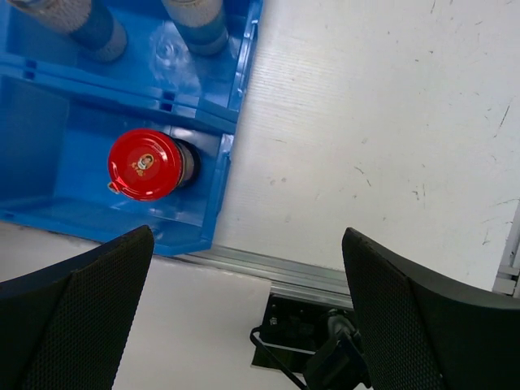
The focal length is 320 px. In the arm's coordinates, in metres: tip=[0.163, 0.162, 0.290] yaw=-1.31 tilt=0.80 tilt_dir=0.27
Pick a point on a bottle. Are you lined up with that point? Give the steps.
Bottle: at (85, 20)
Spot straight below the gripper: (256, 193)
Gap right in the picture ≈ -0.173 m
Gap up in the picture ≈ 0.180 m
Picture right, in the arm's axes = (cos(yaw), sin(yaw)) = (cos(-1.31), sin(-1.31)) = (0.258, -0.966)
Picture up, in the arm's axes = (-sin(yaw), cos(yaw)) = (0.966, 0.258)
Move = gap right × picture right + gap up × picture up = -0.173 × (0.258, -0.966) + 0.180 × (0.966, 0.258) = (0.129, 0.214) m
New position = tip + move = (0.163, 0.162) + (0.129, 0.214) = (0.292, 0.376) m
Distance to move = √(0.129² + 0.214²) = 0.250 m
Lined up (within 0.02 m)? 0.250 ≥ 0.02, so no
